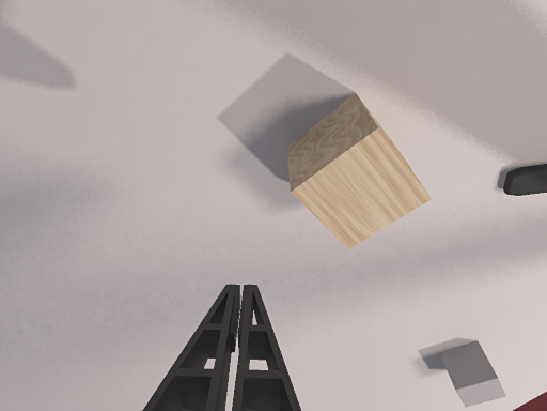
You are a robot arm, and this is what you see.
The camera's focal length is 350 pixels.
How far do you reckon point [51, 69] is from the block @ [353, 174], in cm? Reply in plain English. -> That's roughly 15.5cm.
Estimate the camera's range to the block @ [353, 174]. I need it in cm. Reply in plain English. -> Maybe 15.6cm.
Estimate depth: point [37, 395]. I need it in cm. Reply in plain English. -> Somewhere near 34.8cm.
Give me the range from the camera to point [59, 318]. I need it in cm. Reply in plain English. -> About 28.2cm from the camera.
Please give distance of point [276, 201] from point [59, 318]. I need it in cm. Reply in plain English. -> approx 20.5cm
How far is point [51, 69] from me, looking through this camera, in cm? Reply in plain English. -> Close to 17.4cm.
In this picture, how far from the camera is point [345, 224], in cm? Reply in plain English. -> It's 17.1cm away.
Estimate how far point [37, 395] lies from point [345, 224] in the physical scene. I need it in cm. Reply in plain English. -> I get 36.6cm.
